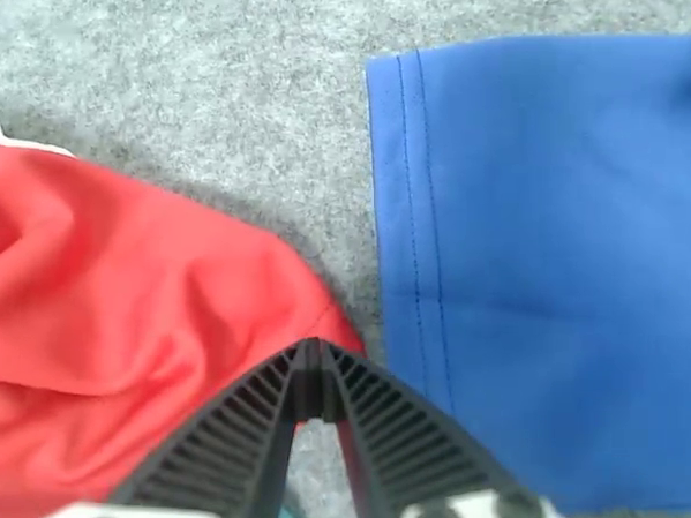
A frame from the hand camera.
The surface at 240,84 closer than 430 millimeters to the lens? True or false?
True
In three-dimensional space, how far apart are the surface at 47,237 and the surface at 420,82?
123 millimeters
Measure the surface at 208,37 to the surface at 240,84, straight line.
26 millimeters
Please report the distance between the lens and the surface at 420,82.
176 millimeters
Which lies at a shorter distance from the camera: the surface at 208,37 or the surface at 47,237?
The surface at 47,237
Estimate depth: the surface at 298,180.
186 millimeters
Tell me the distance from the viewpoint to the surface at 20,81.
211 millimeters
